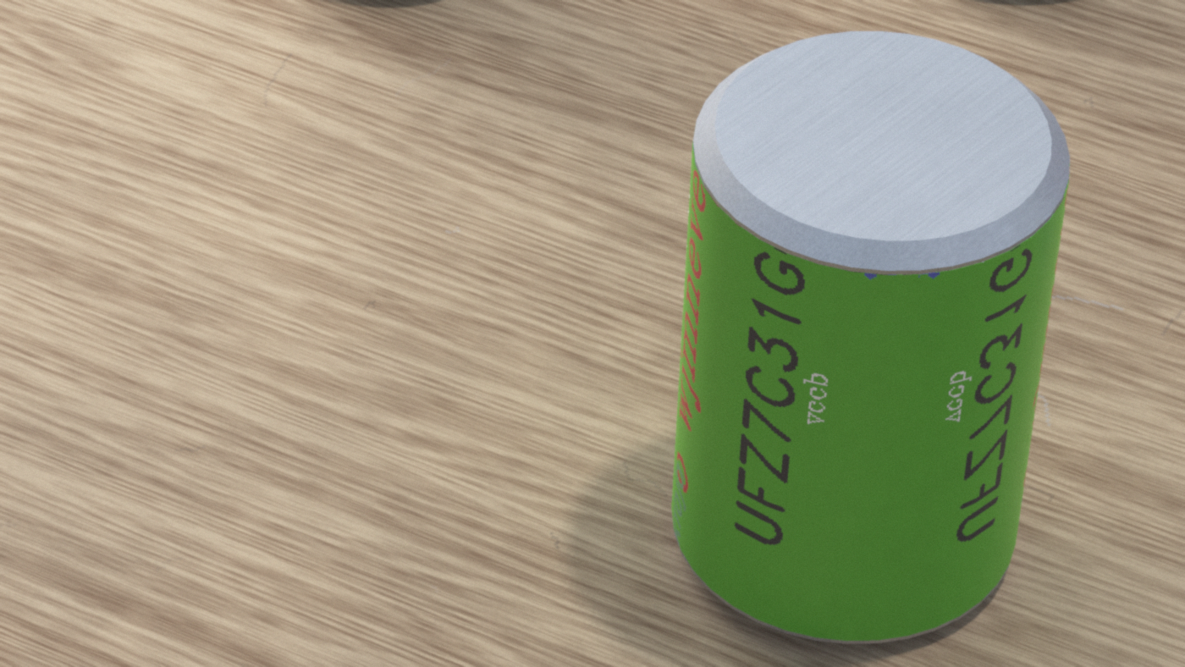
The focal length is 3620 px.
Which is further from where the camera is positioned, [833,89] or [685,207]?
[685,207]

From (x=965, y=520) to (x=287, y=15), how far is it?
263 millimetres

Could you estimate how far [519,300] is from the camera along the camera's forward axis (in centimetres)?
83.6

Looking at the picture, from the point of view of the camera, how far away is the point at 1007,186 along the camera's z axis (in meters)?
0.697

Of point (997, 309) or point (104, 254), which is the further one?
point (104, 254)

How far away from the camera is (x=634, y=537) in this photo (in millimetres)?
779

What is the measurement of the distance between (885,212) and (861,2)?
24.4cm

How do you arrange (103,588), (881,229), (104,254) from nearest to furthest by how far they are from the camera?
(881,229), (103,588), (104,254)

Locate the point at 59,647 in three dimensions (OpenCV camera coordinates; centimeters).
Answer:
(-11.0, 6.5, 75.0)

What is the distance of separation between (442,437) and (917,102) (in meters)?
0.146

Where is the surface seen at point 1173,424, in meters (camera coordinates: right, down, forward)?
(0.130, 0.020, 0.811)

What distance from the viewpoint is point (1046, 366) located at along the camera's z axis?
0.824 metres

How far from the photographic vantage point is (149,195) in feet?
2.824

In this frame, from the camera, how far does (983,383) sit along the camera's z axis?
712mm

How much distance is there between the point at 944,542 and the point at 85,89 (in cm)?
26.9

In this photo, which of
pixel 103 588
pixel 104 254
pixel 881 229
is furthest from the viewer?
pixel 104 254

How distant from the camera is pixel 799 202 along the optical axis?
2.271 feet

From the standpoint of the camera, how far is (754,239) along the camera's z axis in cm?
69.2

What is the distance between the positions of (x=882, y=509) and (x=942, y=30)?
0.225m

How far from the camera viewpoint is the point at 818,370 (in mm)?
704

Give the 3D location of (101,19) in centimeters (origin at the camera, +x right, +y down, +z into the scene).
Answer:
(-12.3, -7.9, 91.2)

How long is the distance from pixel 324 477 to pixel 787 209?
14.9 cm
